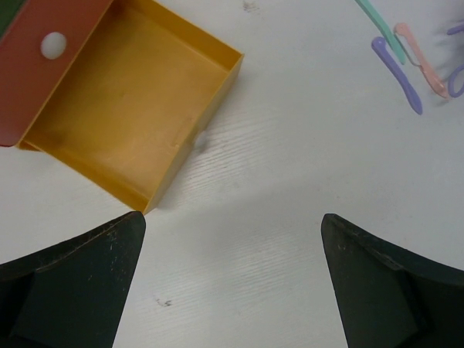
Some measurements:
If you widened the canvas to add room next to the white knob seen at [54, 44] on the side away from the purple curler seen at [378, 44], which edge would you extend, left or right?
Left.
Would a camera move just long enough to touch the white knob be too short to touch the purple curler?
Yes.
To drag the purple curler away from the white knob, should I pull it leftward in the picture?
No.
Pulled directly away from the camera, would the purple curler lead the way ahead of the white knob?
Yes.
